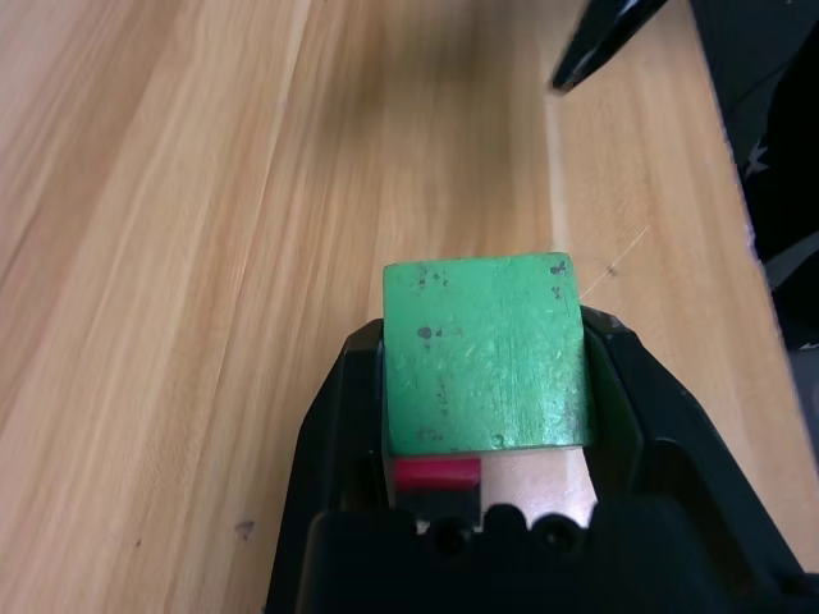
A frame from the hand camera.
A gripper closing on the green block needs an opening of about 1.6 in.
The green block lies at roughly 4.0 in from the camera.
